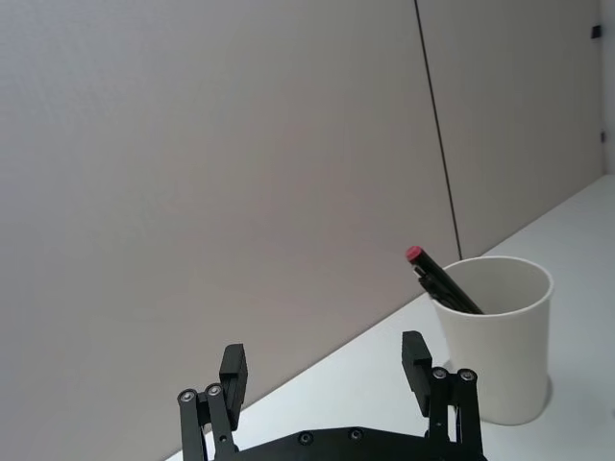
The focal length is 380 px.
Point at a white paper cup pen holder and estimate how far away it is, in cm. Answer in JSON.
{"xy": [500, 337], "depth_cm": 26.3}
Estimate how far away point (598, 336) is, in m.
0.35
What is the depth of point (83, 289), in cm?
30.9
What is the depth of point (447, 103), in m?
0.48
